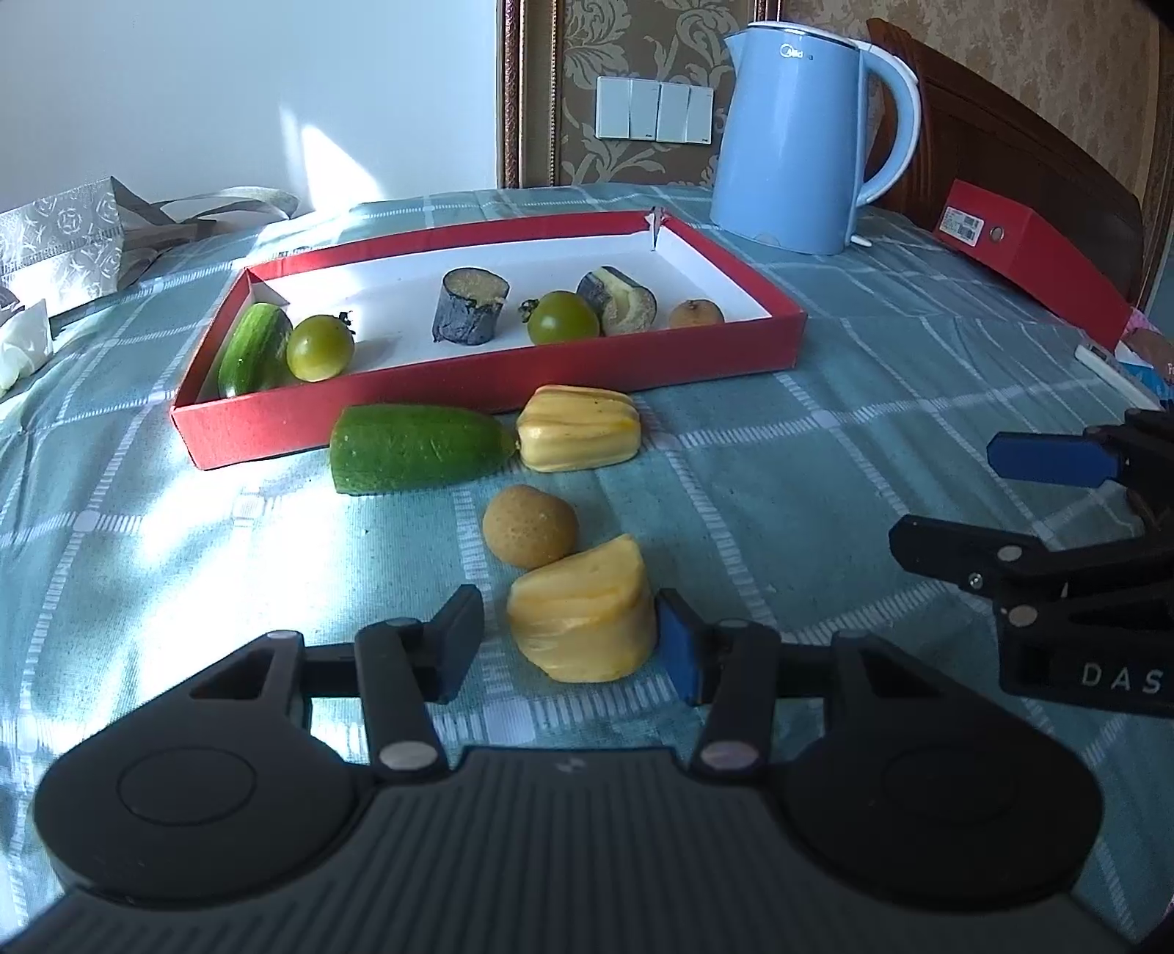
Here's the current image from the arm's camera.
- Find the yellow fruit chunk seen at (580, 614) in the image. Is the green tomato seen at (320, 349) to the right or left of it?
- left
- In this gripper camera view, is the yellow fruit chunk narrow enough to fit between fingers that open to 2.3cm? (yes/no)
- no
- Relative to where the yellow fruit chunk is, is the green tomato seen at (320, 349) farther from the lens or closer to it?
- farther
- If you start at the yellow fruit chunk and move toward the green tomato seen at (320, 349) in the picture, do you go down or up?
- up
